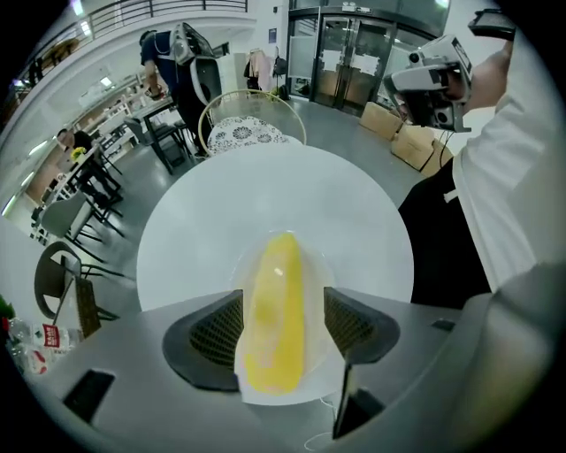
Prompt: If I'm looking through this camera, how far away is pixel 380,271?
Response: 6.7 inches

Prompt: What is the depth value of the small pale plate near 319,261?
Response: 7.1 inches

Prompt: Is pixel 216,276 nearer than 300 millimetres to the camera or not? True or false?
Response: True

